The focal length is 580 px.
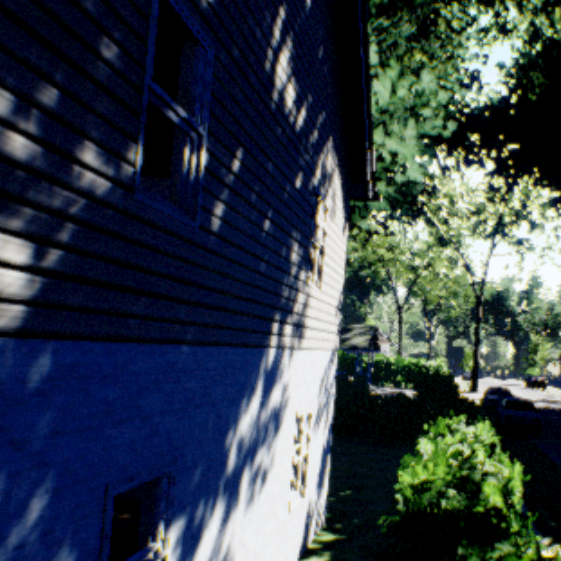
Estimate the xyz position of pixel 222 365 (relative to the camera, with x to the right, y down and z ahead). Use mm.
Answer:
(-523, 858, 5864)

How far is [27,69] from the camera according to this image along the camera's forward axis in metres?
3.28

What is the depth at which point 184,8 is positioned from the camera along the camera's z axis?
4823mm

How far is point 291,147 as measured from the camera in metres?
7.81

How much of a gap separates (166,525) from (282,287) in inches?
141

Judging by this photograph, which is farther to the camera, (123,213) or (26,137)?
(123,213)

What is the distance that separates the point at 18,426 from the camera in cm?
325

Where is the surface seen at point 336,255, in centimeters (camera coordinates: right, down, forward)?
(113, -45, 1109)

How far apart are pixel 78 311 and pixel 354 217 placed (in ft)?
46.9

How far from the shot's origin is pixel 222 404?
5905 millimetres

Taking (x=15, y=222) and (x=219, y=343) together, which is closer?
(x=15, y=222)

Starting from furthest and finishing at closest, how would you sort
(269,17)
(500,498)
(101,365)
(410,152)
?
1. (410,152)
2. (269,17)
3. (500,498)
4. (101,365)

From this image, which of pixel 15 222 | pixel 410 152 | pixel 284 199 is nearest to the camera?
pixel 15 222

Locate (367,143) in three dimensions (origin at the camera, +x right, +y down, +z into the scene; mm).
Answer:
(1741, -2607, 11299)

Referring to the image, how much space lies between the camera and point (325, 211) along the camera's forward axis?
1001 cm

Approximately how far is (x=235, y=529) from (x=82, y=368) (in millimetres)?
3532

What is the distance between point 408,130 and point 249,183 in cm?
884

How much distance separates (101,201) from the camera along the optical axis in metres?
3.90

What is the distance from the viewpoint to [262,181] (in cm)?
677

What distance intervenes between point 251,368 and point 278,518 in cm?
276

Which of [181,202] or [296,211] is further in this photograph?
[296,211]

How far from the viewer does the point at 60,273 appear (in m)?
3.54

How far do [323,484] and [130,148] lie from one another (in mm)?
8660
